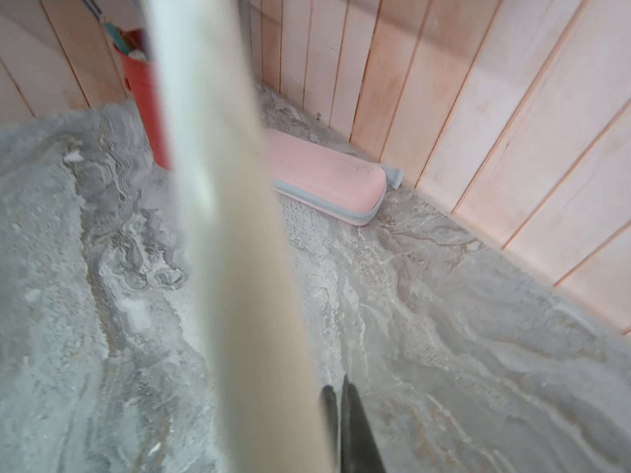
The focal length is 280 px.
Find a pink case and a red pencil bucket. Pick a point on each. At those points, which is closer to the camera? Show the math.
Pink case: at (321, 176), depth ≈ 31.7 cm
Red pencil bucket: at (140, 76), depth ≈ 26.5 cm
Comparison: 26.5 < 31.7
Answer: red pencil bucket
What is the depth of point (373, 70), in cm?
39.5
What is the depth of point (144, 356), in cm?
21.2
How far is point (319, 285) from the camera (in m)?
0.272
